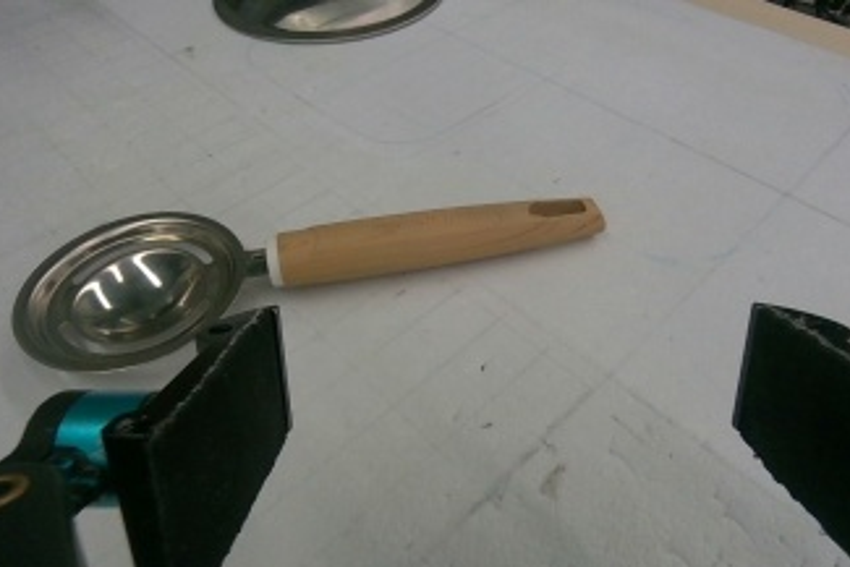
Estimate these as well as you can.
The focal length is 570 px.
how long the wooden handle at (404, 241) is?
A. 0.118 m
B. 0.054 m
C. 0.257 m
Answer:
A. 0.118 m
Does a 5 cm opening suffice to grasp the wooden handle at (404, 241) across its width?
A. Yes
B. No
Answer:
A. Yes
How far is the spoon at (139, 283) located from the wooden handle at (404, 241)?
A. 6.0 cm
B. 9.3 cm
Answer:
B. 9.3 cm
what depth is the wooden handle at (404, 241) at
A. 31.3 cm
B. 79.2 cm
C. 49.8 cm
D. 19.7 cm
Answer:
D. 19.7 cm
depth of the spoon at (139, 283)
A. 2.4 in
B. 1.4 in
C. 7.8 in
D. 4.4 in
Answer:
C. 7.8 in
